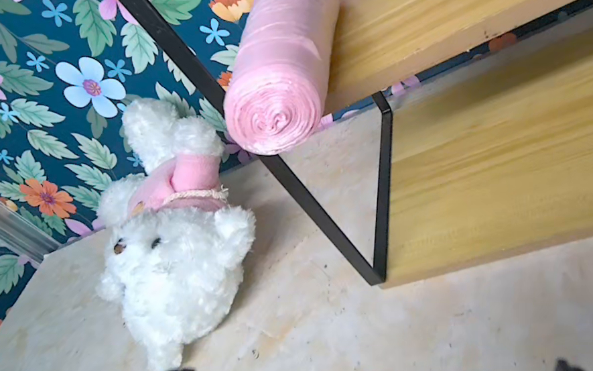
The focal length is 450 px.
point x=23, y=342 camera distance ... 70.0 centimeters.
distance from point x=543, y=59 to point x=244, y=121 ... 32.1 centimeters.
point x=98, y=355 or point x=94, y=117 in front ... Point x=98, y=355.
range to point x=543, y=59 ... 38.9 centimeters.
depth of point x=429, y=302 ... 33.1 centimeters.
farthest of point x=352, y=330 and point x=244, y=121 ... Point x=352, y=330.
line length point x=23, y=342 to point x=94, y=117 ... 30.0 centimeters.
